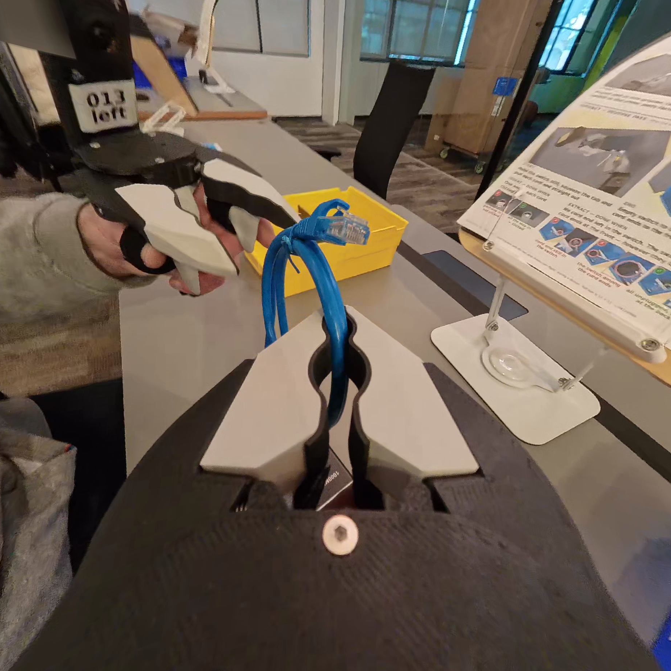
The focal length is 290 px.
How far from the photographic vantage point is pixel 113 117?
200 mm

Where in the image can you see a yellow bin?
[360, 264]

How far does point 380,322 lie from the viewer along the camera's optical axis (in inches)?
20.50

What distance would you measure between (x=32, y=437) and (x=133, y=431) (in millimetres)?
86

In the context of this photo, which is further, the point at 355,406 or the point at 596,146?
the point at 596,146

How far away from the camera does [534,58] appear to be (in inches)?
52.19

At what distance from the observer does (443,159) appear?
147.85 inches

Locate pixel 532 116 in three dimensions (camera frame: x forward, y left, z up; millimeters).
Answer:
(3939, -2687, 2975)

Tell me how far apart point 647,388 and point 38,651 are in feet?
2.227

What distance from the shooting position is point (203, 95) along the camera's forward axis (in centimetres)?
178.7

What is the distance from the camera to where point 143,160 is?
197 millimetres

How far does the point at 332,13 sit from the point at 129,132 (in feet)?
18.307

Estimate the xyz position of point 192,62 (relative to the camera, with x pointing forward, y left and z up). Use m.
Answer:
(2.345, 1.135, 2.165)

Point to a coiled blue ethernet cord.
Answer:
(332, 289)

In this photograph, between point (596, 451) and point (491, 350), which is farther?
point (491, 350)

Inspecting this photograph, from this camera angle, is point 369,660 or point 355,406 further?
point 355,406

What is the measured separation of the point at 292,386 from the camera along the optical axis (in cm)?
8.6

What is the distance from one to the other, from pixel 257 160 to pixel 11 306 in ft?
3.487

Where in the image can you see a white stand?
(519,384)

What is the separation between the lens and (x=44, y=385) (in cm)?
116.7
